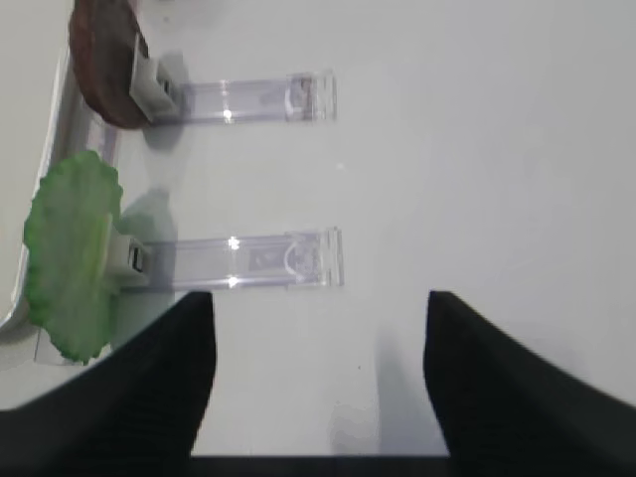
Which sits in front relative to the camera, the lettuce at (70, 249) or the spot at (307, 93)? the lettuce at (70, 249)
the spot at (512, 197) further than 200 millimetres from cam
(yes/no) yes
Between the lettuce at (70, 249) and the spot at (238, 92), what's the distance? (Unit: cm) about 17.8 centimetres
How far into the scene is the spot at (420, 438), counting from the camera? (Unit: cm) about 28.1 centimetres
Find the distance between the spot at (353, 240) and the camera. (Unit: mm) about 326 millimetres
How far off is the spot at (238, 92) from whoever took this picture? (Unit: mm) about 375 millimetres
